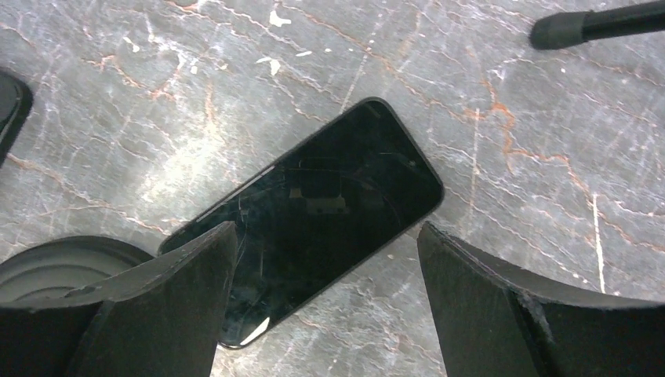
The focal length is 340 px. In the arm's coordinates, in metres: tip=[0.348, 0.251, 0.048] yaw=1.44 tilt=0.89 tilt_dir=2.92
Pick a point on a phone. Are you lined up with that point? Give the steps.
Phone: at (352, 188)
Spot straight below the gripper: (321, 220)
Error right in the picture ≈ 0.017 m
Error up in the picture ≈ 0.017 m
Picture right, in the arm's axes = (cos(yaw), sin(yaw)) = (cos(1.44), sin(1.44)) = (0.130, 0.991)
Picture up, in the arm's axes = (-sin(yaw), cos(yaw)) = (-0.991, 0.130)
Move = error right × picture right + error up × picture up = 0.017 × (0.130, 0.991) + 0.017 × (-0.991, 0.130) = (-0.015, 0.019) m
Target = tip + move = (0.348, 0.251) + (-0.015, 0.019) = (0.333, 0.270) m
Length of the move = √((-0.015)² + 0.019²) = 0.024 m
Lined up (within 0.02 m)? 0.024 ≥ 0.02, so no
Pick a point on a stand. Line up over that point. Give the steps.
Stand: at (561, 31)
Spot straight below the gripper: (321, 220)
Error right in the picture ≈ 0.125 m
Error up in the picture ≈ 0.099 m
Picture right, in the arm's axes = (cos(yaw), sin(yaw)) = (cos(1.44), sin(1.44)) = (0.130, 0.991)
Picture up, in the arm's axes = (-sin(yaw), cos(yaw)) = (-0.991, 0.130)
Move = error right × picture right + error up × picture up = 0.125 × (0.130, 0.991) + 0.099 × (-0.991, 0.130) = (-0.082, 0.137) m
Target = tip + move = (0.348, 0.251) + (-0.082, 0.137) = (0.266, 0.388) m
Length of the move = √((-0.082)² + 0.137²) = 0.160 m
Lined up before moving (within 0.02 m)? 0.160 ≥ 0.02, so no
